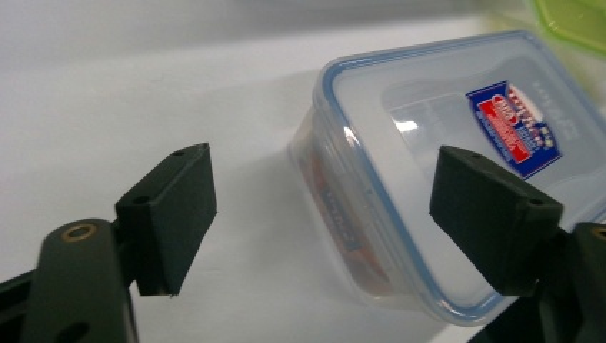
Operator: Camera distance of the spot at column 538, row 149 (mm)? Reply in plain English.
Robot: About 163 mm from the camera.
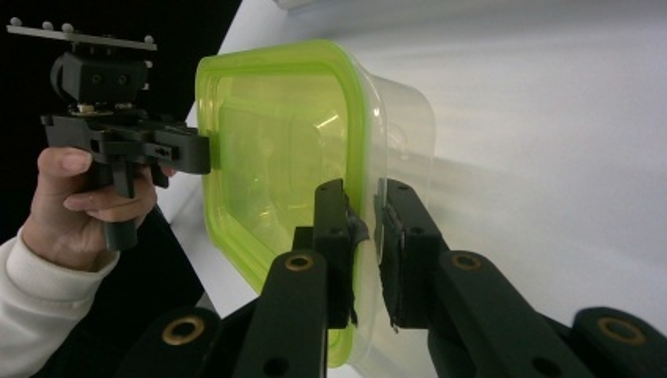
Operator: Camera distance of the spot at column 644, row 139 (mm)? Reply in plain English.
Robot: About 115 mm from the camera.
